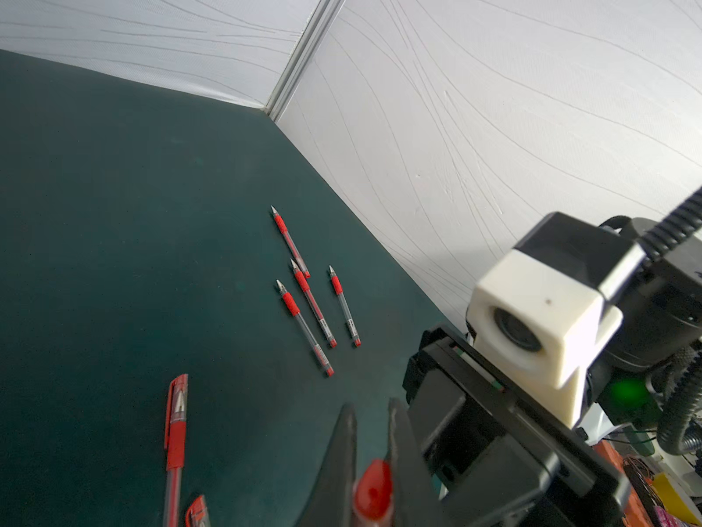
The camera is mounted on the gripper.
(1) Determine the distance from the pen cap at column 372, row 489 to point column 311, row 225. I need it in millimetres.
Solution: 483 millimetres.
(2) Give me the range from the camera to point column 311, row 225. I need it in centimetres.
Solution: 54.2 centimetres.
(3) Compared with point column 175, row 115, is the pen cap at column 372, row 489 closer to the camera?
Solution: Yep.
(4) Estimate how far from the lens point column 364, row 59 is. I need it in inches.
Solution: 25.6 inches.
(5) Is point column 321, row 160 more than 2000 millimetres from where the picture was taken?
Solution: Nope.
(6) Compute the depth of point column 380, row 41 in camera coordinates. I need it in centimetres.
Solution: 62.6 centimetres.
